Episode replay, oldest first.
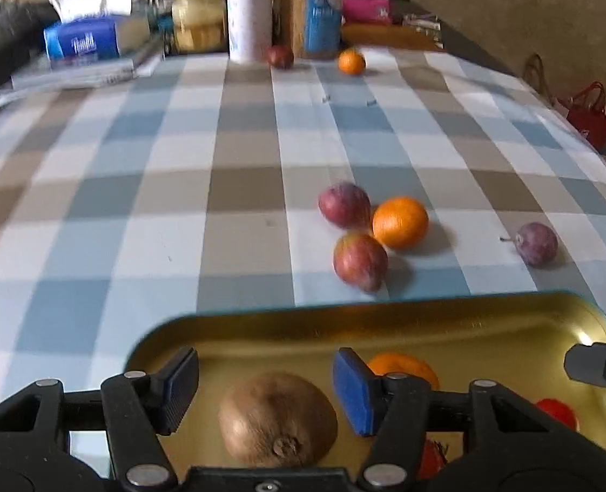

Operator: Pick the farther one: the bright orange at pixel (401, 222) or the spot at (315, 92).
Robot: The spot at (315, 92).
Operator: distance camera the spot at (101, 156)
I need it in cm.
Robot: About 36.5 centimeters.
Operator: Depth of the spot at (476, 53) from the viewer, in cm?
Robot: About 69.1 centimeters.
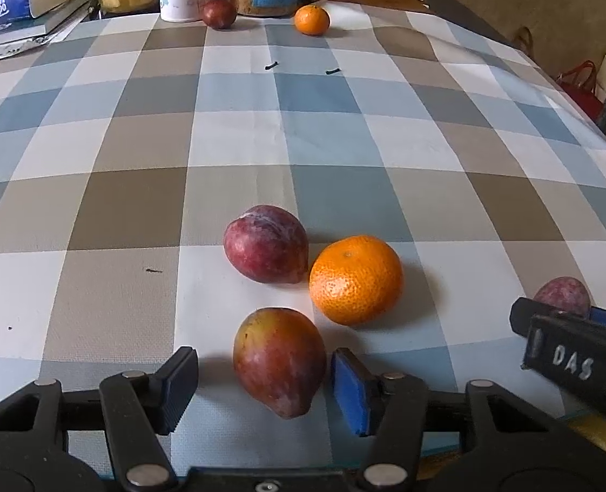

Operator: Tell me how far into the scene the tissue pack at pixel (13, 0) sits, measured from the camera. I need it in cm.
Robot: About 34.6 centimeters.
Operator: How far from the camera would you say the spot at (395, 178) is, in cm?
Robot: About 25.3 centimeters.
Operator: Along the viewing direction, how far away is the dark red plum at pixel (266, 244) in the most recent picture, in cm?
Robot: About 17.1 centimeters.
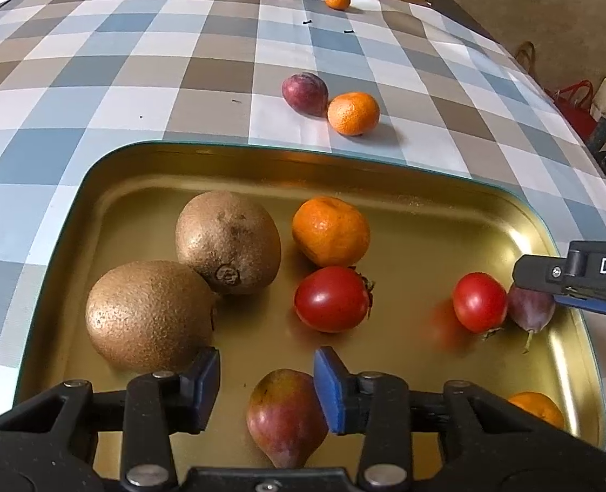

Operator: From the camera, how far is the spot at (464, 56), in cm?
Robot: About 52.4 centimeters.
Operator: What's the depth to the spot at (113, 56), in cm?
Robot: About 33.9 centimeters.
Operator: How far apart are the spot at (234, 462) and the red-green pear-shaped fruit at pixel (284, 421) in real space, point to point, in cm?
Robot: About 4.5 centimeters.
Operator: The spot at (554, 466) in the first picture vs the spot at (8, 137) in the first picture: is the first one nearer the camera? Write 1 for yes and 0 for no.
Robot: 1
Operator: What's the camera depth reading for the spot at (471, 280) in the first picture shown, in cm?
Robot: About 27.8 centimeters.
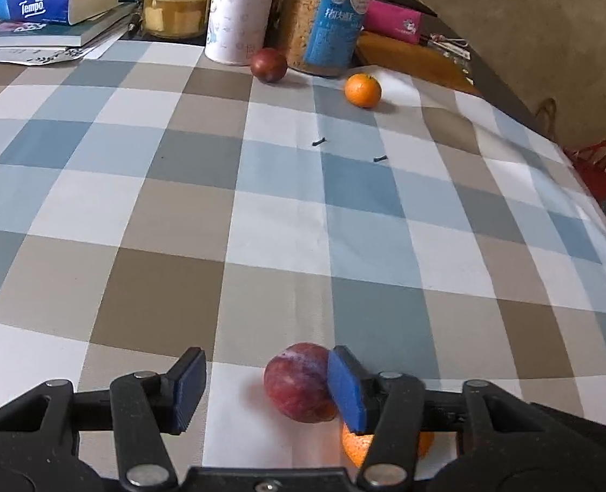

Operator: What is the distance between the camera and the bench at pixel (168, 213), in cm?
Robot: About 24.3 centimeters.
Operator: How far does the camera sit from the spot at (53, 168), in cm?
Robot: About 24.5 centimeters.
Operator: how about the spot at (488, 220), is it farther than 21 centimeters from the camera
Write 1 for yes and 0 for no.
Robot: 1
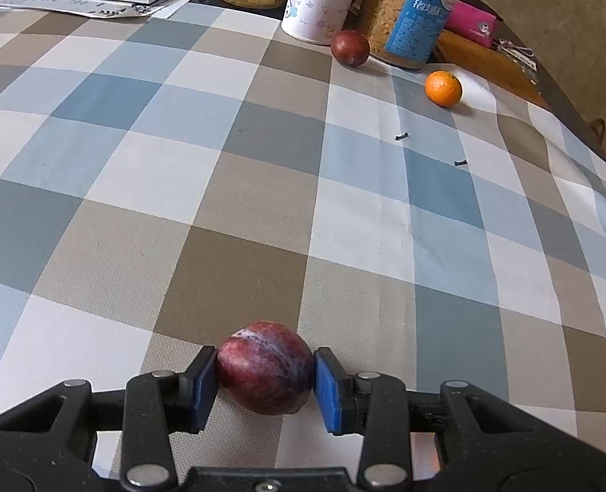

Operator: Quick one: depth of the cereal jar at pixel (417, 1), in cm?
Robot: About 33.1 centimeters.
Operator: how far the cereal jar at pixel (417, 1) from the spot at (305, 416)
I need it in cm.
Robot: About 37.2 centimeters.
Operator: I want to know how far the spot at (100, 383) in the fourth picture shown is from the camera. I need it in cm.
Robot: About 16.3 centimeters.
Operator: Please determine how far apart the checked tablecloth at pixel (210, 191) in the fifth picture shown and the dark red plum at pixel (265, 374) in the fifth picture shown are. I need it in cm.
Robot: About 12.3 centimeters.
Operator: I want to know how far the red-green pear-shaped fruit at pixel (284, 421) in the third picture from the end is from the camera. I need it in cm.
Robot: About 13.7 centimeters.
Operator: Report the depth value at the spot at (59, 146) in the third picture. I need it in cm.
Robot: About 25.1 centimeters.
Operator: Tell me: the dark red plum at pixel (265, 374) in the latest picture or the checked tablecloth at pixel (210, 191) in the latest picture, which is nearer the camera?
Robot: The dark red plum.
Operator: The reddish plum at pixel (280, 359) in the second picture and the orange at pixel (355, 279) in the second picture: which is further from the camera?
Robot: The orange.
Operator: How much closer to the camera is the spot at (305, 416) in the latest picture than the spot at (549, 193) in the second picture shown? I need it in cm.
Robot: 11.3 centimeters.
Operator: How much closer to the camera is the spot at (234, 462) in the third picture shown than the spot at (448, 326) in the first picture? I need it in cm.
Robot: 7.6 centimeters.
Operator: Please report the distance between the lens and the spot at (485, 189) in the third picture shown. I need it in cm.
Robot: About 26.5 centimeters.
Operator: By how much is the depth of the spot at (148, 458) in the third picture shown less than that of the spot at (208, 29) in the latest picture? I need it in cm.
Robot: 29.0 centimeters.
